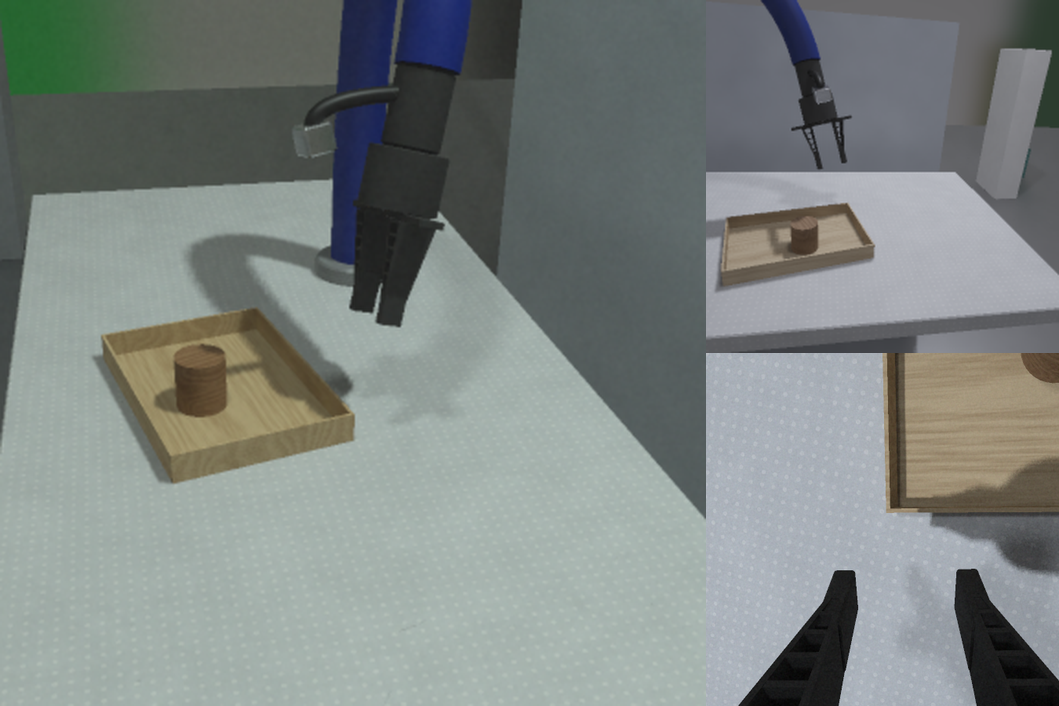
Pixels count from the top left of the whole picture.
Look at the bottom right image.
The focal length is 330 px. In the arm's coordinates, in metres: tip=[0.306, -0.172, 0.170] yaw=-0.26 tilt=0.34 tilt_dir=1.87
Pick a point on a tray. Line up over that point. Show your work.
Tray: at (1016, 434)
Where the gripper would land: (931, 551)
Offset right in the picture ≈ 0.057 m
Offset up in the picture ≈ 0.078 m
Picture right, in the arm's axes = (cos(yaw), sin(yaw)) = (cos(-0.26), sin(-0.26)) = (0.966, -0.257)
Picture up, in the arm's axes = (-sin(yaw), cos(yaw)) = (0.257, 0.966)
Move = offset right × picture right + offset up × picture up = 0.057 × (0.966, -0.257) + 0.078 × (0.257, 0.966) = (0.075, 0.061) m
New position = tip + move = (0.306, -0.172) + (0.075, 0.061) = (0.381, -0.111) m
Length of the move = √(0.075² + 0.061²) = 0.097 m
Lined up to begin with (within 0.02 m)? 0.097 ≥ 0.02, so no
